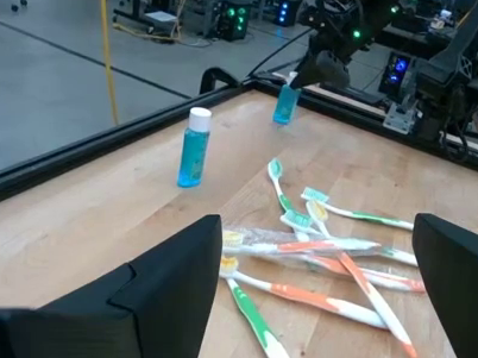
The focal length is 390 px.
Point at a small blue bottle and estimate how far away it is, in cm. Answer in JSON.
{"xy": [199, 126], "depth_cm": 41.5}
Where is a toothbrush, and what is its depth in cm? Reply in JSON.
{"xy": [339, 306], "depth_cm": 32.8}
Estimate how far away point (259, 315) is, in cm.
30.4
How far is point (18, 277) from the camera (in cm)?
28.7
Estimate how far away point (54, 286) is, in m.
0.288
